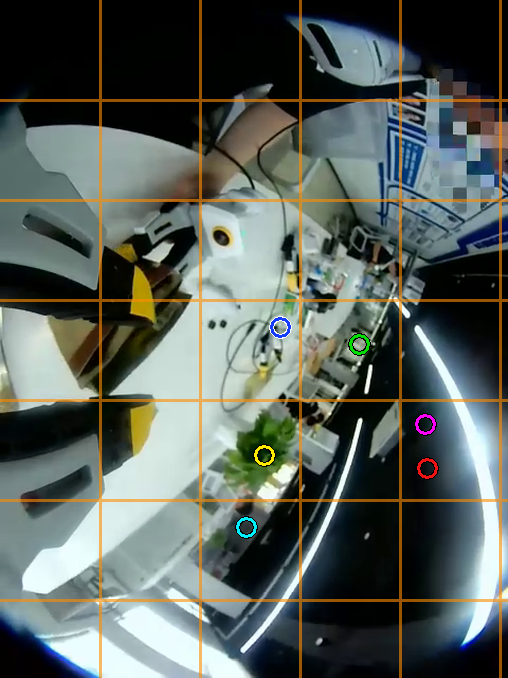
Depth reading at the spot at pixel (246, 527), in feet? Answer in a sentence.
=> The z-distance from the camera to the spot at pixel (246, 527) is 14.0 ft.
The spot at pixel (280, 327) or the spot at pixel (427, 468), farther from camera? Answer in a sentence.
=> Of the spot at pixel (280, 327) and the spot at pixel (427, 468), the more distant from the viewpoint is the spot at pixel (427, 468).
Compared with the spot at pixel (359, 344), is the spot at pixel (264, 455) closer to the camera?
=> Yes
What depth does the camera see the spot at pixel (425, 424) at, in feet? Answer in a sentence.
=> The scene depth at the spot at pixel (425, 424) is 8.5 ft.
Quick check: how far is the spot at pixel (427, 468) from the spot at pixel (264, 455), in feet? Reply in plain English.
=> Straight-line distance, the spot at pixel (427, 468) to the spot at pixel (264, 455): 8.9 ft.
